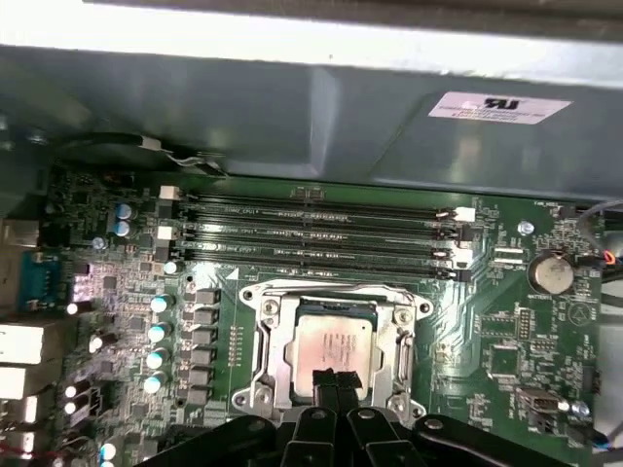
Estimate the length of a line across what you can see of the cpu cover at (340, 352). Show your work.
Physical size ≈ 8.2 cm
Endpoints: (254, 348), (412, 356)
Size in pixels = √((412 - 254)² + (356 - 348)²) = 158 px
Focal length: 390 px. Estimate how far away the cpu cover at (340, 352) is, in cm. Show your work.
Distance from the camera = focal length × physical size / size in pixels = 390 × 8.2 / 158 = 20.2 cm
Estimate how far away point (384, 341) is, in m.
0.198
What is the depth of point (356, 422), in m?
0.108
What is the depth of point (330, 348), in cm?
19.7
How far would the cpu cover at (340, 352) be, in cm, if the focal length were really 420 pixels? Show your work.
Distance from the camera = focal length × physical size / size in pixels = 420 × 8.2 / 158 = 21.8 cm
